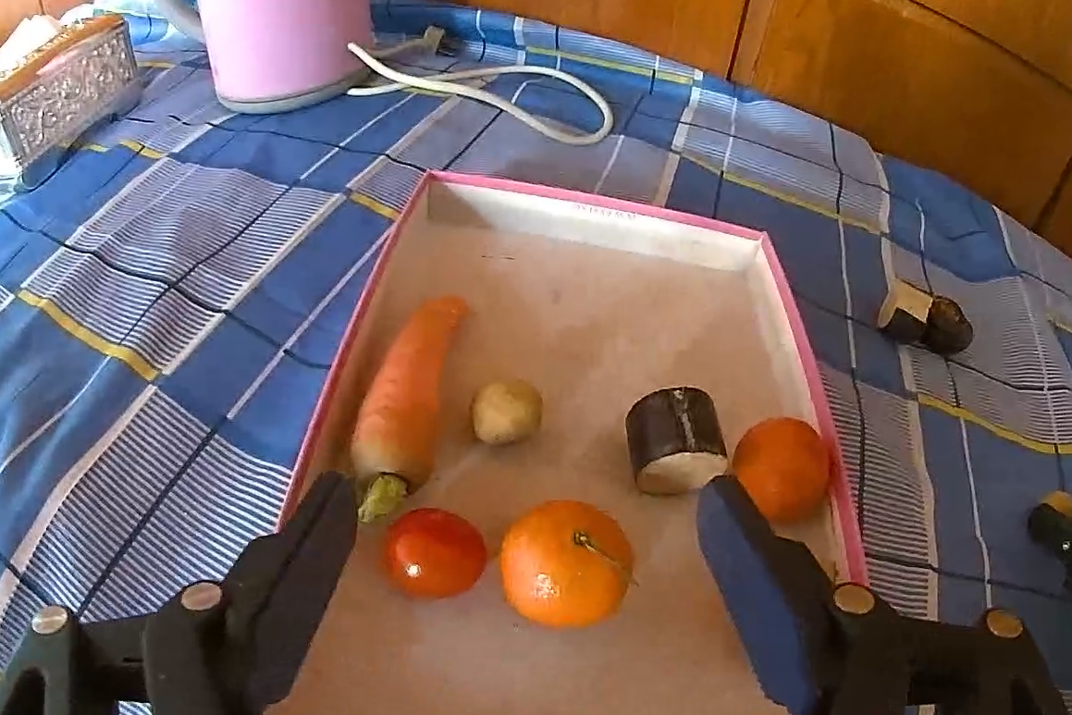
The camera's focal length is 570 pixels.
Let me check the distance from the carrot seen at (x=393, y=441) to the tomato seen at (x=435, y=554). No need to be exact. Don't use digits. Four centimetres
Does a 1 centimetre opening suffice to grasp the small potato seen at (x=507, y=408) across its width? No
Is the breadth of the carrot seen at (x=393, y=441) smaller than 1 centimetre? No
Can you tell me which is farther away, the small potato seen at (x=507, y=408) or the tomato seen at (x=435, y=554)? The small potato
